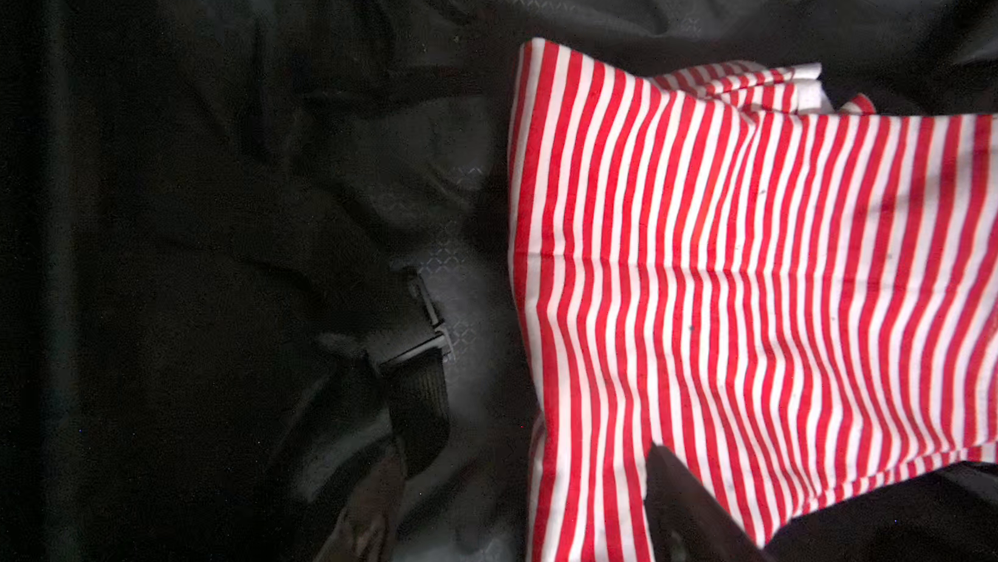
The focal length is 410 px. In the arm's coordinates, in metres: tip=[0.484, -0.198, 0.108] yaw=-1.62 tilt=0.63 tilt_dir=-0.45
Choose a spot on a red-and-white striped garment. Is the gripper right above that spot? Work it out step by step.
Red-and-white striped garment: at (826, 301)
Where the gripper would land: (483, 402)
Gap right in the picture ≈ 0.161 m
Gap up in the picture ≈ 0.030 m
Picture right, in the arm's axes = (cos(yaw), sin(yaw)) = (cos(-1.62), sin(-1.62)) = (-0.049, -0.999)
Picture up, in the arm's axes = (-sin(yaw), cos(yaw)) = (0.999, -0.049)
Move = gap right × picture right + gap up × picture up = 0.161 × (-0.049, -0.999) + 0.030 × (0.999, -0.049) = (0.022, -0.162) m
New position = tip + move = (0.484, -0.198) + (0.022, -0.162) = (0.506, -0.360) m
Length of the move = √(0.022² + (-0.162)²) = 0.163 m
Lined up (within 0.02 m)? 0.163 ≥ 0.02, so no
